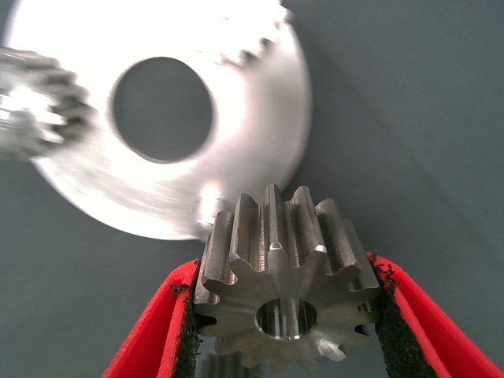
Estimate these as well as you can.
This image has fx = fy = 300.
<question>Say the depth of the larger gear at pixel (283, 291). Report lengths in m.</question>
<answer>Around 0.074 m</answer>
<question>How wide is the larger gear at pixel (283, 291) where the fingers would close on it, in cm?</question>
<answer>Around 4.4 cm</answer>
